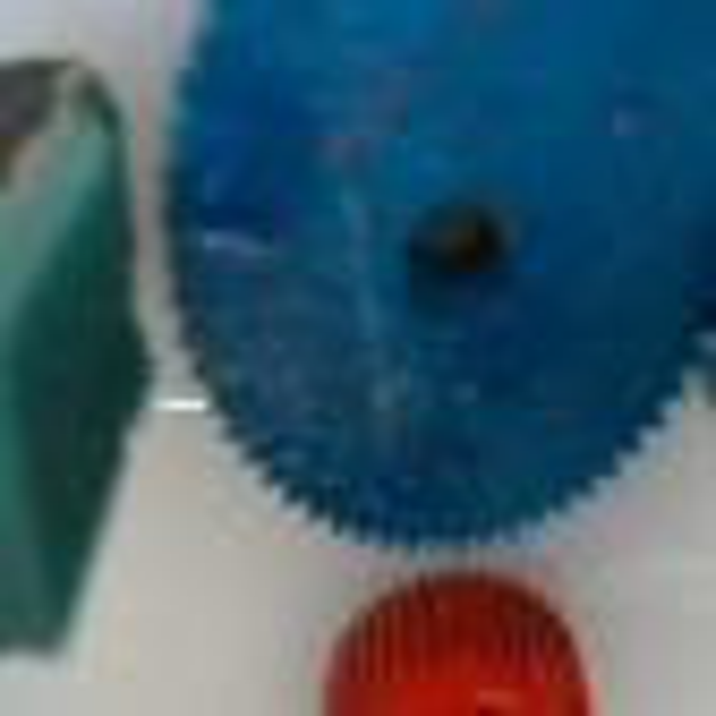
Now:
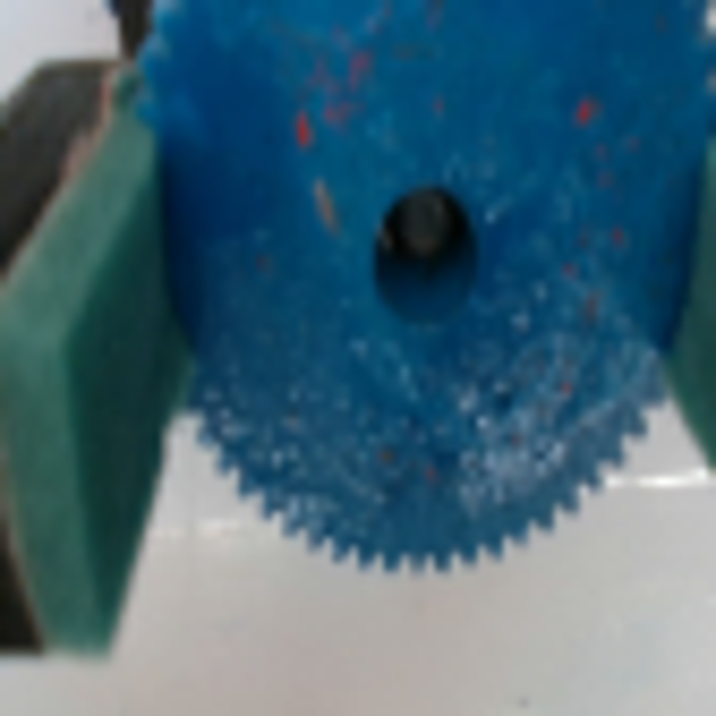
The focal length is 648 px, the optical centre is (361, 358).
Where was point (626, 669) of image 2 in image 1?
out of view
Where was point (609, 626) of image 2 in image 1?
out of view
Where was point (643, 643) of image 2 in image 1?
out of view
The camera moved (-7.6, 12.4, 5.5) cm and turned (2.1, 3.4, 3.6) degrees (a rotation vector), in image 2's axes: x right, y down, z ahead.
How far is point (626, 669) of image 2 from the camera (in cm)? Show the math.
Same point in image 1: out of view, so can't triangulate
Estimated depth: about 36.0 cm
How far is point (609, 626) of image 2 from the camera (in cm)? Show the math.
Same point in image 1: out of view, so can't triangulate
Estimated depth: about 35.0 cm
